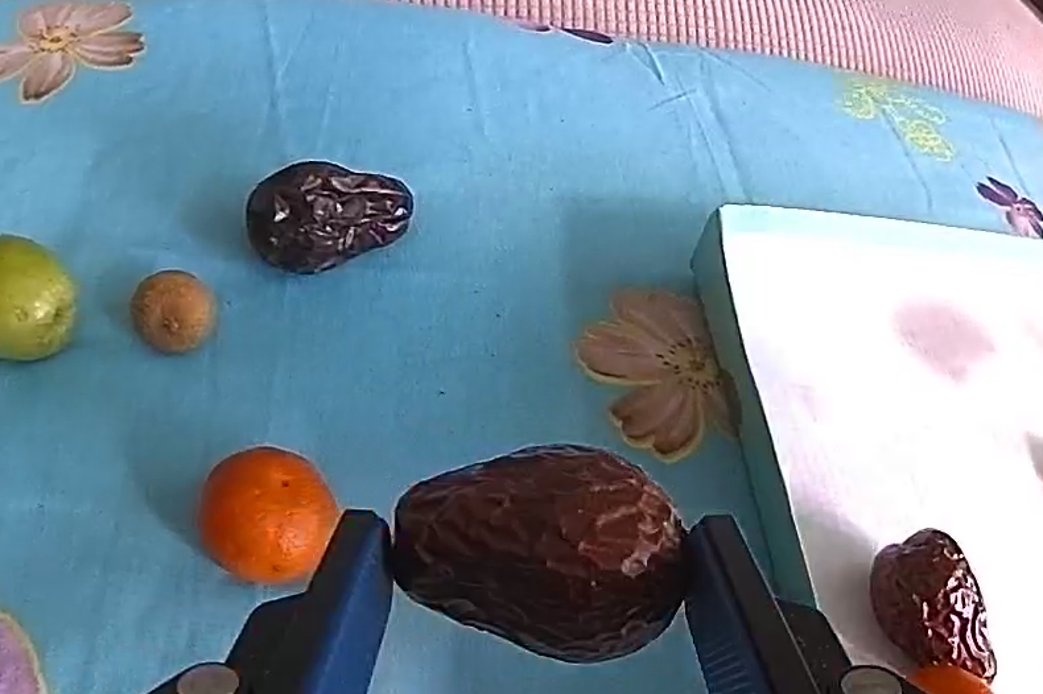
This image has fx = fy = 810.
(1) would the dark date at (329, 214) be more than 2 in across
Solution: No
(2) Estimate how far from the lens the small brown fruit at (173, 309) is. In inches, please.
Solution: 8.9
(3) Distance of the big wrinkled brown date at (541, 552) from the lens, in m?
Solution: 0.110
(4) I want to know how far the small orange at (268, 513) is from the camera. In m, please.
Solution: 0.184
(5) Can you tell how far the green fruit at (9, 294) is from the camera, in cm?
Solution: 20.7
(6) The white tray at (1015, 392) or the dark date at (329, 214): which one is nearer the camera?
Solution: dark date
